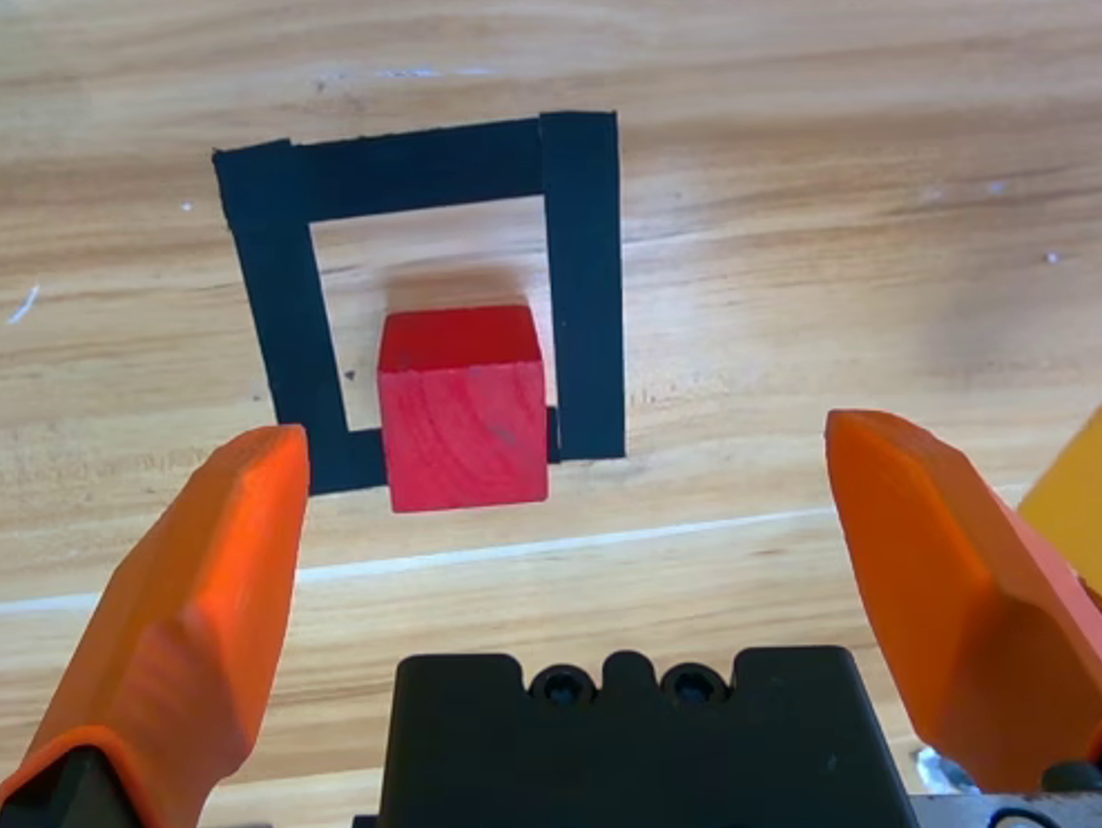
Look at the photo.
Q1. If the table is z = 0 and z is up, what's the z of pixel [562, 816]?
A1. about 18.5 cm

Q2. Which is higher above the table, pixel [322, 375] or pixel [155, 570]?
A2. pixel [155, 570]

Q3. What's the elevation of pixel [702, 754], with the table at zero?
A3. about 18.1 cm

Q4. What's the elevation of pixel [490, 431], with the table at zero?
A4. about 4.0 cm

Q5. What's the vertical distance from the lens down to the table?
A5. about 22.9 cm

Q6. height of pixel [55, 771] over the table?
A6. about 17.1 cm

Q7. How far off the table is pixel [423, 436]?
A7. about 4.1 cm

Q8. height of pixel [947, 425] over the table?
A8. about 0.0 cm

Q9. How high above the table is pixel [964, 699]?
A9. about 16.0 cm

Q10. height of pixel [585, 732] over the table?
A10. about 17.8 cm

